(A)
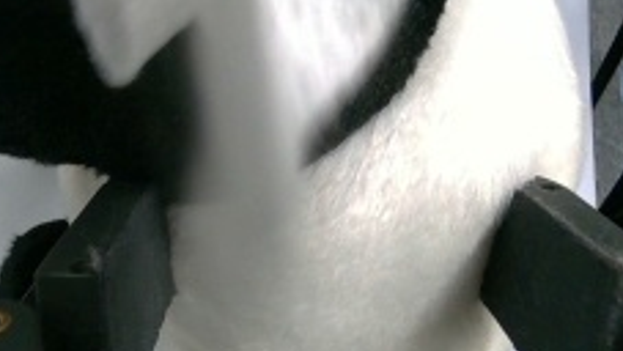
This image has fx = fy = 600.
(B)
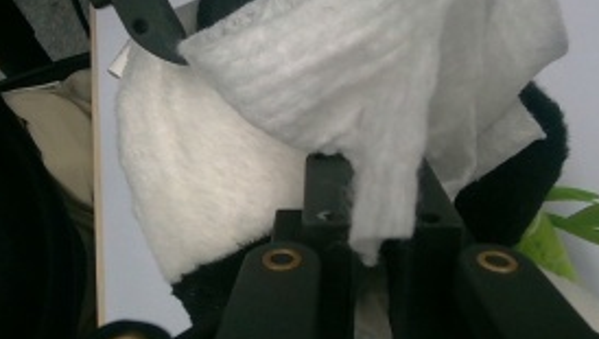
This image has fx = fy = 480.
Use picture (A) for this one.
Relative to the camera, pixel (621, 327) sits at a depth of 71 millimeters.
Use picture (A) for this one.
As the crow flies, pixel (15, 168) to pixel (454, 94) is 187 millimeters.
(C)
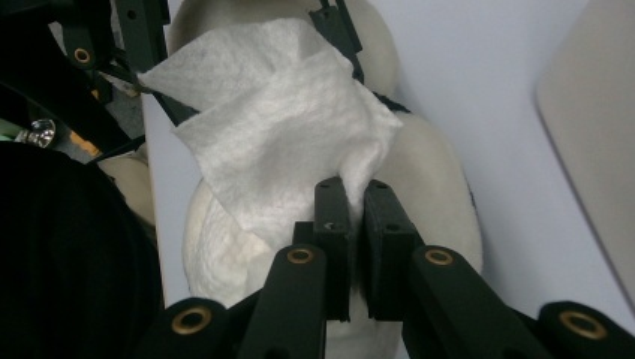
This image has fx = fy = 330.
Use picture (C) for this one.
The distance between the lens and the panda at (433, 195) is 125 millimeters.
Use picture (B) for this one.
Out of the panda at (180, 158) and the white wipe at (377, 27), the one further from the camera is the panda.
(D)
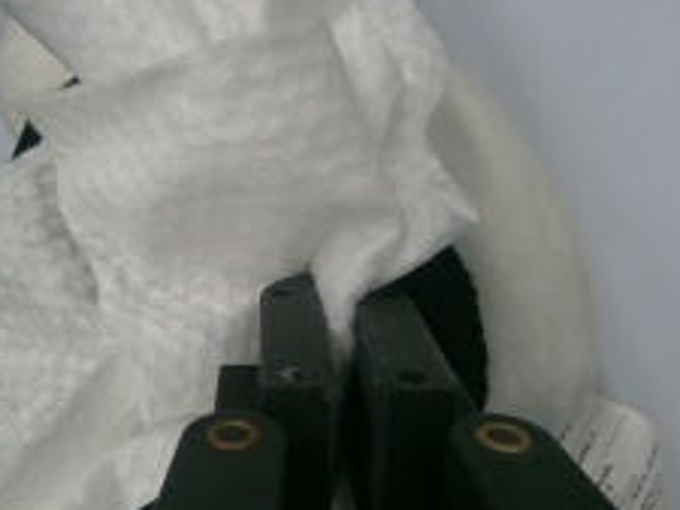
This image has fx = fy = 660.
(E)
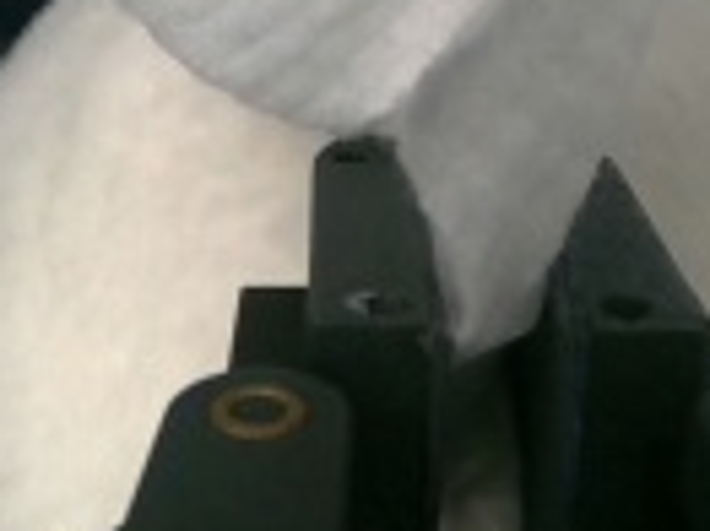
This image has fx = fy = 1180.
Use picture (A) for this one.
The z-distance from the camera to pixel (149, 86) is 90 millimeters.
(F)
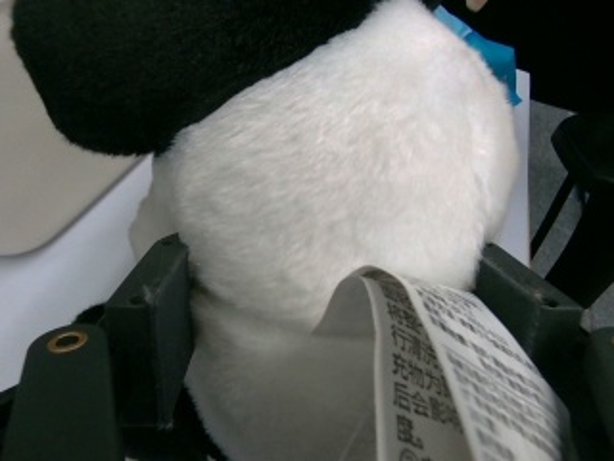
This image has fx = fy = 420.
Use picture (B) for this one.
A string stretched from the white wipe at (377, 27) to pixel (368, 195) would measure 29 millimeters.
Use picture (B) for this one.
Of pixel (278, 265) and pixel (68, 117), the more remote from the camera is pixel (68, 117).
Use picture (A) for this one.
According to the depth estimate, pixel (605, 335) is 72 millimeters from the camera.
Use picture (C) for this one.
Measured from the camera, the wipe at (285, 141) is 101 millimeters away.
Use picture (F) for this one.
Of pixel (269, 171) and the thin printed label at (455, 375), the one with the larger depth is pixel (269, 171).
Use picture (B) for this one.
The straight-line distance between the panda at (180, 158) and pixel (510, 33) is 82 millimeters.
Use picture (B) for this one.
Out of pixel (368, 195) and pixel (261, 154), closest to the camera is pixel (368, 195).
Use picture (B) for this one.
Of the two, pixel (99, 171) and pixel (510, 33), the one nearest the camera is pixel (510, 33).
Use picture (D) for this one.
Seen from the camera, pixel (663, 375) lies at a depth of 235 millimeters.
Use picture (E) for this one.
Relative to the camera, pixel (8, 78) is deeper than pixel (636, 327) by 66 millimeters.
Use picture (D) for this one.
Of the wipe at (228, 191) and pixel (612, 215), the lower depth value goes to the wipe at (228, 191).
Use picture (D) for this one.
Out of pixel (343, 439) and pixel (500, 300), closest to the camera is pixel (343, 439).
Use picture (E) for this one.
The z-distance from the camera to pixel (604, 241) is 89 millimeters.
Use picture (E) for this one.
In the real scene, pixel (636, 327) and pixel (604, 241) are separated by 14 millimeters, point to point.
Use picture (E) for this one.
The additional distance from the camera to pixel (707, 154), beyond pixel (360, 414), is 41 millimeters.
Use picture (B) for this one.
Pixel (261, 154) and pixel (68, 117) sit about 312 millimeters from each other.
